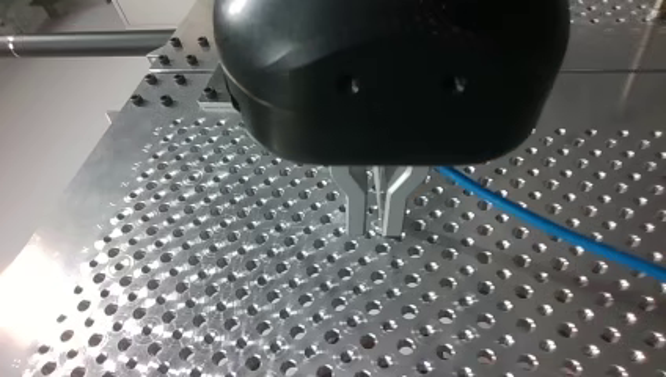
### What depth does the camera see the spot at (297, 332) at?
It's 26.9 cm away.

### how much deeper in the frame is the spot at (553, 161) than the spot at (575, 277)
by 5.5 cm

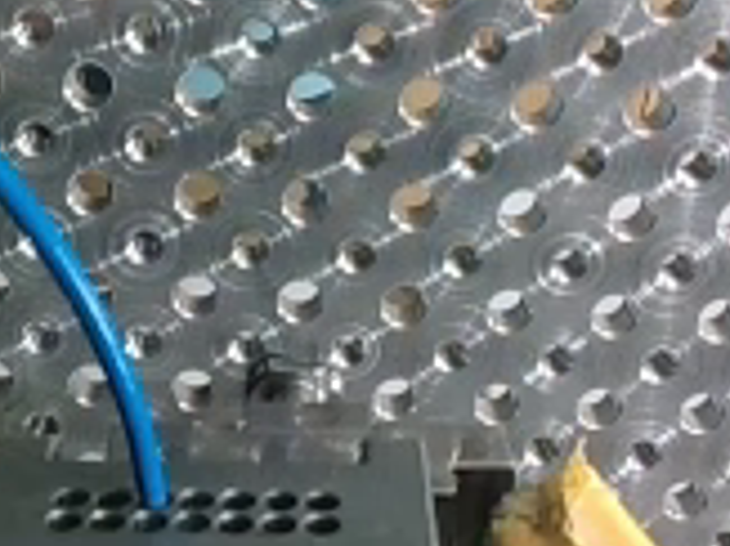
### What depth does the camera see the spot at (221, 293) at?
It's 25.7 cm away.

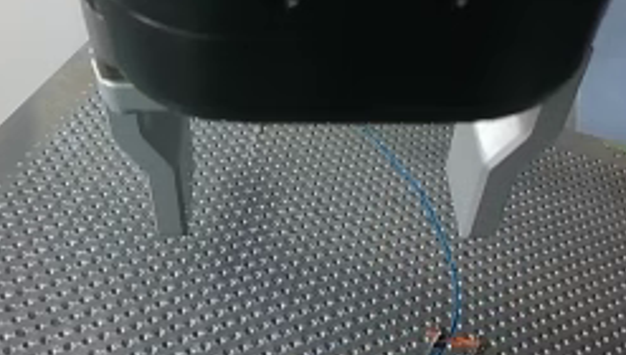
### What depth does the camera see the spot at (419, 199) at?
It's 86.8 cm away.

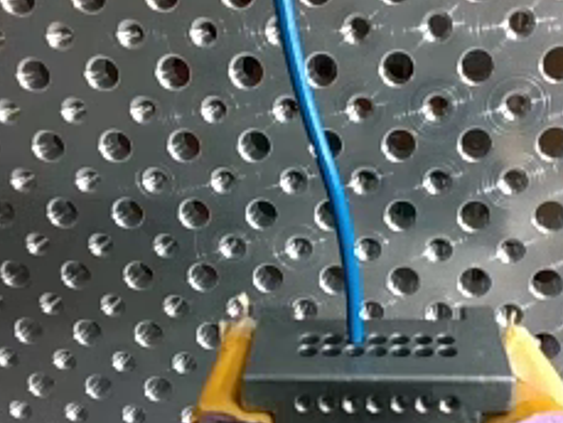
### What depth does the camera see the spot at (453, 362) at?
It's 11.4 cm away.

